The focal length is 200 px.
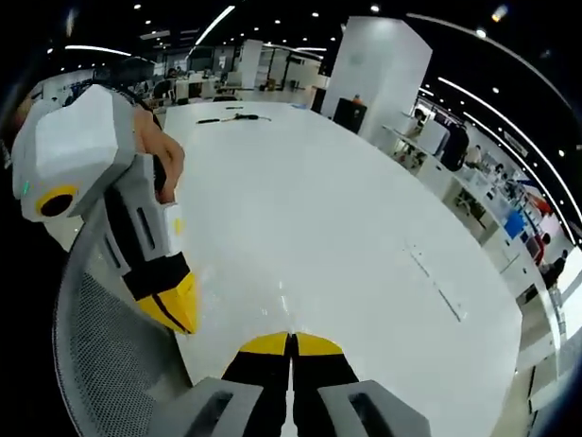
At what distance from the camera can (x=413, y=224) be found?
0.598 meters

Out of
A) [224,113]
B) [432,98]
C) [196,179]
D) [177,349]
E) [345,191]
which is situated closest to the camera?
[177,349]

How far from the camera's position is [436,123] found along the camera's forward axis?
1698 mm

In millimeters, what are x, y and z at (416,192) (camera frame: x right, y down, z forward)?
(601, -137, 823)

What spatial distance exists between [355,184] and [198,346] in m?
0.665

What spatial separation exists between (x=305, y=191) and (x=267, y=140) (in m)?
0.378

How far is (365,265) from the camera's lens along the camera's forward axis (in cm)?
41.7

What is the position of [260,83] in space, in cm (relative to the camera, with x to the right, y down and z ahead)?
(-89.8, -406.7, 495.9)

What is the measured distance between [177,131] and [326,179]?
70.7 centimetres

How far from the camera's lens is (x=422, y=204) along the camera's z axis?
2.446ft

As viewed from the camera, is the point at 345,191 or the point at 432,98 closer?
the point at 345,191

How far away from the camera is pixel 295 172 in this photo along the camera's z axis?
0.645 m

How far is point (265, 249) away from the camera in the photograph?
15.43 inches

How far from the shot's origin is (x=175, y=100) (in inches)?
142.88

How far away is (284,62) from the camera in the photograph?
185.59 inches

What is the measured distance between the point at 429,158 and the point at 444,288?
2206 millimetres

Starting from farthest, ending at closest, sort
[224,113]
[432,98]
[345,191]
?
[432,98] → [224,113] → [345,191]

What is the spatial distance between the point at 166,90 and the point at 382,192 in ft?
17.019

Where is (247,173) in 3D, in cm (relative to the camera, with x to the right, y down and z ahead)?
(-13.1, -13.6, 58.2)

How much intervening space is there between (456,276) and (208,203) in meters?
0.769

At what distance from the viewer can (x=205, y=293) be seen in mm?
294

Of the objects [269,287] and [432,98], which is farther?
[432,98]

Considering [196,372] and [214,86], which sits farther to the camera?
[214,86]
